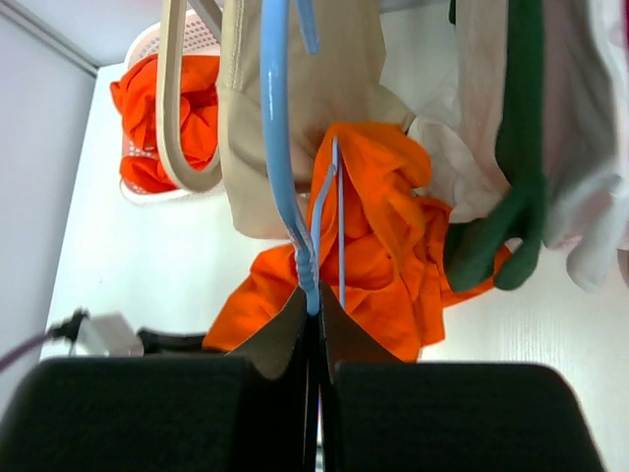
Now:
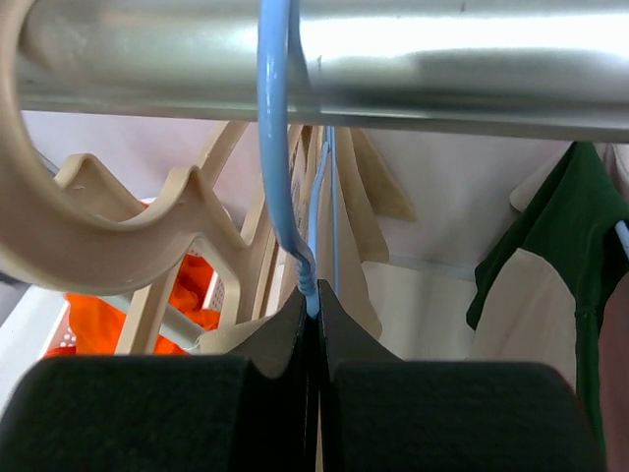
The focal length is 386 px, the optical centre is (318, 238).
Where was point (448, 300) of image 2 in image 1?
[434, 22]
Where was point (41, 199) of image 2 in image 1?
out of view
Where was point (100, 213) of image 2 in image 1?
out of view
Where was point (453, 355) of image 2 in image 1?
[446, 61]
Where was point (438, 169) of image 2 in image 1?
out of view
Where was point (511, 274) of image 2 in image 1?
out of view
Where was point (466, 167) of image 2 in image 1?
out of view
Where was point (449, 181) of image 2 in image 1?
out of view
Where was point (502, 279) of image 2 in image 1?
out of view
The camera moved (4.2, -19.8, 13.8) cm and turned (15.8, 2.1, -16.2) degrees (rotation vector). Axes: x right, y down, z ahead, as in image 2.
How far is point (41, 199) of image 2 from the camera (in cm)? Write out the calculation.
Match in image 1: out of view, so can't triangulate
Depth ≈ 7.1 cm
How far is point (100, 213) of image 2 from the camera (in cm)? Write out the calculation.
Match in image 1: out of view, so can't triangulate
Depth ≈ 12.5 cm
